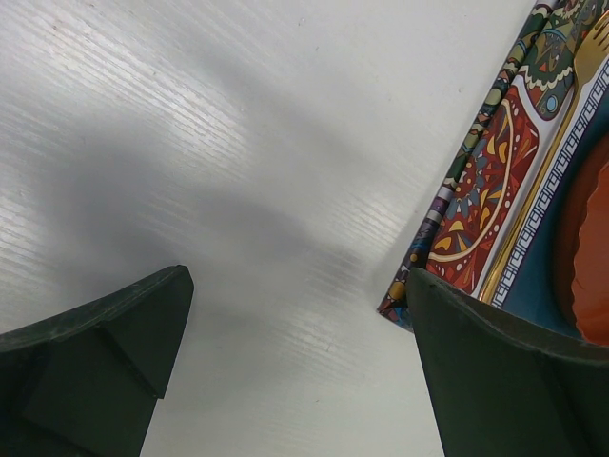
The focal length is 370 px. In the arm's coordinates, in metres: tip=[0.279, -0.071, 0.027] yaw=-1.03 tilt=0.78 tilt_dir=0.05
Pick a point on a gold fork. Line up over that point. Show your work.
Gold fork: pixel (593, 51)
Going straight down, the gripper lands at: (281, 260)
Offset right in the picture ≈ 0.194 m
Offset up in the picture ≈ 0.105 m
Picture right, in the arm's axes = (cos(yaw), sin(yaw)) = (cos(-1.03), sin(-1.03)) = (0.515, -0.857)
Picture up, in the arm's axes = (-sin(yaw), cos(yaw)) = (0.857, 0.515)
Move = offset right × picture right + offset up × picture up = 0.194 × (0.515, -0.857) + 0.105 × (0.857, 0.515) = (0.190, -0.112) m
Target = tip + move = (0.279, -0.071) + (0.190, -0.112) = (0.469, -0.183) m
Distance to move = √(0.190² + (-0.112)²) = 0.221 m
Lined up to begin with (within 0.02 m)? 0.221 ≥ 0.02, so no
